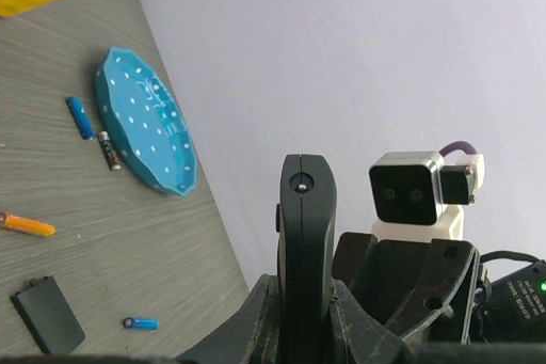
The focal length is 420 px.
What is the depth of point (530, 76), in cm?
70.0
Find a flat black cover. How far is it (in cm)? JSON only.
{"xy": [48, 315], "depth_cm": 29.9}
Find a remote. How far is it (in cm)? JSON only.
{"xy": [305, 223], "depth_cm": 9.4}
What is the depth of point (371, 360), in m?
0.075
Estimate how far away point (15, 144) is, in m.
0.327
